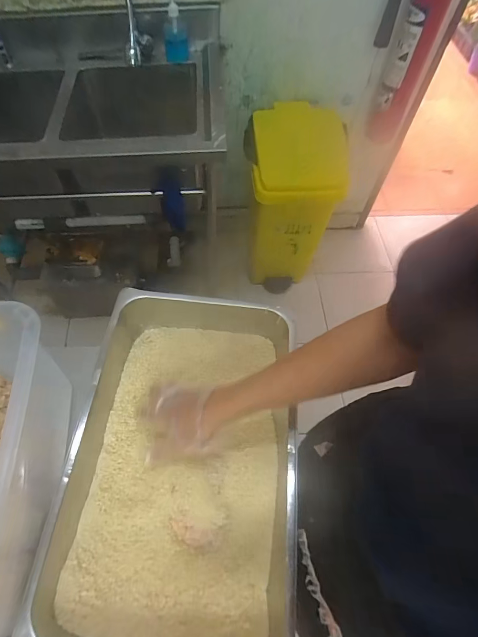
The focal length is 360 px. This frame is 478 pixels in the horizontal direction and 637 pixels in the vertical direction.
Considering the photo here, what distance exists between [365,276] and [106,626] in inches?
68.40

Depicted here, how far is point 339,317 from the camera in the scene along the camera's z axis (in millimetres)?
1936

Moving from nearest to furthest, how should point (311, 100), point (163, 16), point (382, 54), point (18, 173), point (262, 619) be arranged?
point (262, 619)
point (18, 173)
point (163, 16)
point (382, 54)
point (311, 100)

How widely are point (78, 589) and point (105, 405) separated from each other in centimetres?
26.4

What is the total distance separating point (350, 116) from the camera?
5.046ft

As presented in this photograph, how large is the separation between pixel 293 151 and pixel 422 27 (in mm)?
515

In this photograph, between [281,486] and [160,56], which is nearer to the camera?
[281,486]

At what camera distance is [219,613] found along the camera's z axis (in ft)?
1.524

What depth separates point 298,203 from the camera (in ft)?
4.508

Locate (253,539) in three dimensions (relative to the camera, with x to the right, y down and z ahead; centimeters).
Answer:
(1.8, 32.2, 51.8)

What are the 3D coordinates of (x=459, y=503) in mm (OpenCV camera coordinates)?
(200, 171, 347)

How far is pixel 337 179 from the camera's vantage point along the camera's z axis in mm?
1285

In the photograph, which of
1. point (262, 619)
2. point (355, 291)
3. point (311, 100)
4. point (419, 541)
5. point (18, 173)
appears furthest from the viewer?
point (355, 291)

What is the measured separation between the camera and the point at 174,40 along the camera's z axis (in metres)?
1.165

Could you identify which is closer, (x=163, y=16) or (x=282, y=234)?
(x=163, y=16)

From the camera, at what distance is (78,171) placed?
0.973 m

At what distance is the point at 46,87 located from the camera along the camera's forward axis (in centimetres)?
117.8

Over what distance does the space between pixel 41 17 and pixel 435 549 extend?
1.632 metres

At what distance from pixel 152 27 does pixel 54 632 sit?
146.7 centimetres

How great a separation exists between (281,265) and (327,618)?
1.425 metres

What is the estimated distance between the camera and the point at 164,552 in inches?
19.42

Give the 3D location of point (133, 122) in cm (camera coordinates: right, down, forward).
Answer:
(-36.5, -66.7, 122.4)

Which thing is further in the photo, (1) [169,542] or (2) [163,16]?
(2) [163,16]
